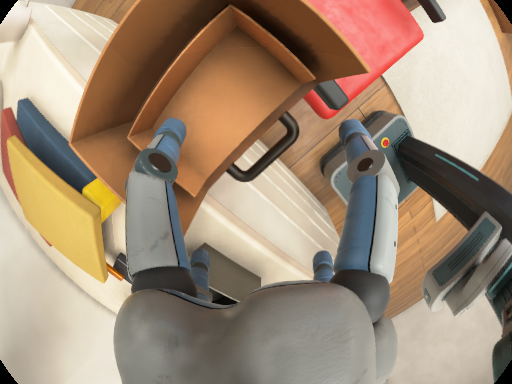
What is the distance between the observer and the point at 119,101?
111mm

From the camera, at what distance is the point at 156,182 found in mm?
66

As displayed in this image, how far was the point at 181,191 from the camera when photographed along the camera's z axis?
0.16 m

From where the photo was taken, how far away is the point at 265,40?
10.2 cm

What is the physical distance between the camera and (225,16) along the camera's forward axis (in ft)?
0.28

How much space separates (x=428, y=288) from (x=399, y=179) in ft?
2.02

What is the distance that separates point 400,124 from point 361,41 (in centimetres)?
48.5

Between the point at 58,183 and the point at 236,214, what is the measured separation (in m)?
0.26

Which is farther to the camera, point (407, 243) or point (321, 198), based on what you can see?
point (407, 243)

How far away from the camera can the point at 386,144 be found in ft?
2.15

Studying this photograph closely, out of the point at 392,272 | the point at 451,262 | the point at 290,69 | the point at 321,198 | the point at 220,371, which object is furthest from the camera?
the point at 321,198

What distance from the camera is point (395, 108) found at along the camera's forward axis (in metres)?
0.79

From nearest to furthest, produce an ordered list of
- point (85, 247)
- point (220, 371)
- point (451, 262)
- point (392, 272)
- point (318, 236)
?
point (220, 371)
point (392, 272)
point (85, 247)
point (451, 262)
point (318, 236)

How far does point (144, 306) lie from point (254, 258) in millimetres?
230

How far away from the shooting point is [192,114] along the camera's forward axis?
0.495 ft

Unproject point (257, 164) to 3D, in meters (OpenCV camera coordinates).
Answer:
(0.001, -0.022, 0.146)

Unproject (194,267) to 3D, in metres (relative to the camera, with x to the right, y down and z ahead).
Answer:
(-0.058, 0.072, 0.158)

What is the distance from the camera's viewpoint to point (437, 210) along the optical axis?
1093mm

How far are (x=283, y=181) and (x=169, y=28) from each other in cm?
58.8

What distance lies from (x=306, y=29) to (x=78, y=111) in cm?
15.1

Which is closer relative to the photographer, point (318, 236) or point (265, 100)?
point (265, 100)

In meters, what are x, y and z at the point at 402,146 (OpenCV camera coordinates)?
(0.642, -0.199, 0.613)
